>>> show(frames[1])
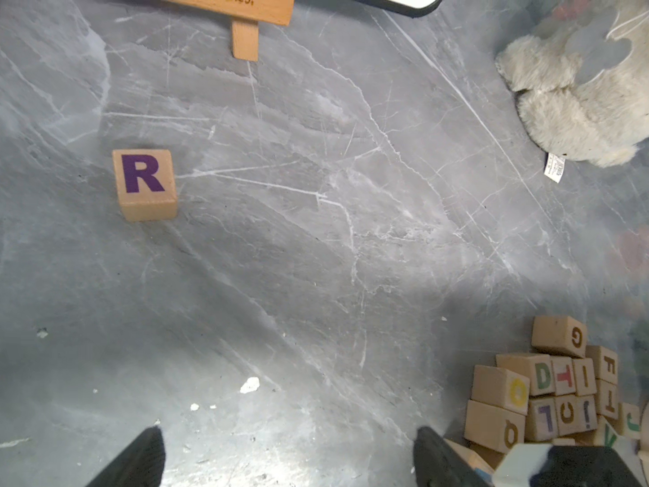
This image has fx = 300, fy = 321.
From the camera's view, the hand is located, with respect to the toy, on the right.
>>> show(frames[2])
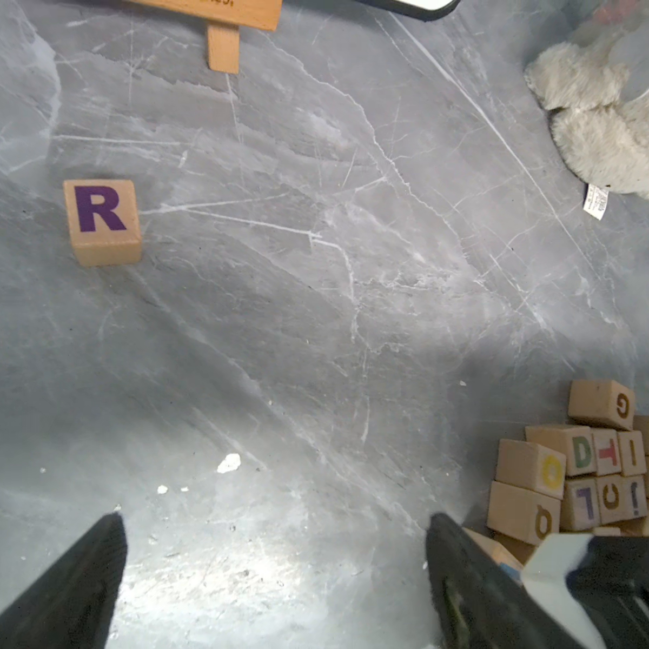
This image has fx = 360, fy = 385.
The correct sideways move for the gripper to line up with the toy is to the left.
